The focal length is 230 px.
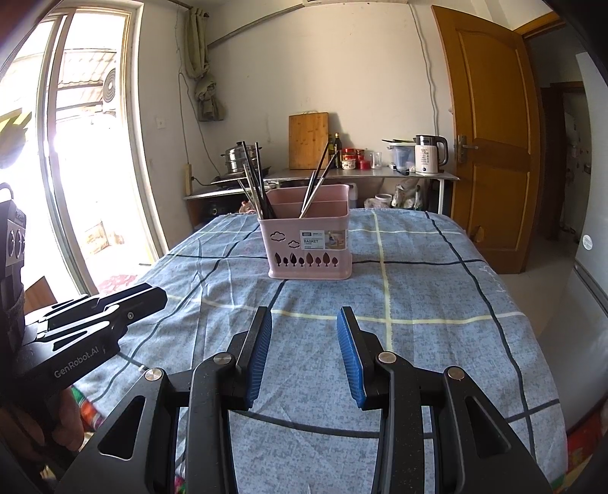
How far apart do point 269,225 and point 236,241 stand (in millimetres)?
247

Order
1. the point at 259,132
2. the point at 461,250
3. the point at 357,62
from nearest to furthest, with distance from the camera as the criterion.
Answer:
the point at 461,250 < the point at 357,62 < the point at 259,132

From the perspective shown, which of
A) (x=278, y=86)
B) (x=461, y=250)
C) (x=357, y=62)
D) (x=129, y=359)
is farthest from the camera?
(x=278, y=86)

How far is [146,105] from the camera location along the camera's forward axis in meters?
1.052

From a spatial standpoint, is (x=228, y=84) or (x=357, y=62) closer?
(x=357, y=62)

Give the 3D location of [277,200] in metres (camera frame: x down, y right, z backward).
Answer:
(-0.104, -0.048, -0.433)

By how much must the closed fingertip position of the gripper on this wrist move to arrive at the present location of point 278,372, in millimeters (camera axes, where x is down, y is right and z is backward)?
(94, -28, -107)

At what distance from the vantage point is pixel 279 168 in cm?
179.5

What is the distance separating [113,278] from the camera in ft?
6.474

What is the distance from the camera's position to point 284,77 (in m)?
1.438

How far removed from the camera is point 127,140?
1071mm

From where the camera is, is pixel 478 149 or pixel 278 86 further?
pixel 278 86

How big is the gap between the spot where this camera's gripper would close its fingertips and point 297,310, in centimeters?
20.4

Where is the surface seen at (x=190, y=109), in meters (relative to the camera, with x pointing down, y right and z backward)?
(-1.149, -0.881, -1.422)

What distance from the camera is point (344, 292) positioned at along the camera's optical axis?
0.353m

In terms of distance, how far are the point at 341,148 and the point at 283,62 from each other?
2.877 feet

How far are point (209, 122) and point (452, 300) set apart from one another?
211.2 centimetres

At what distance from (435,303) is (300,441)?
25.4cm

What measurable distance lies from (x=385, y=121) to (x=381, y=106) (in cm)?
11.9

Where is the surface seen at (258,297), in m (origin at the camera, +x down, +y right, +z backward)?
(0.067, -0.070, -0.364)

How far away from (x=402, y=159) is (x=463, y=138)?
0.451 meters

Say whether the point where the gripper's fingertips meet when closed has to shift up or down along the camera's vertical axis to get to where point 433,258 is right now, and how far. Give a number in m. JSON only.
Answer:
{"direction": "up", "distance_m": 0.029}

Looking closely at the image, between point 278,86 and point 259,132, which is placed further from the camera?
point 259,132

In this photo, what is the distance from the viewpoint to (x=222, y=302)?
359 mm

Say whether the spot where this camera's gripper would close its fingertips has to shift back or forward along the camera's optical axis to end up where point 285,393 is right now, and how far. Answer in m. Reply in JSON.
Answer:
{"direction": "forward", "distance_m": 0.082}

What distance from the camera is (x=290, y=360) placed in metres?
0.252

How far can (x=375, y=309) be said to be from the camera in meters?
0.307
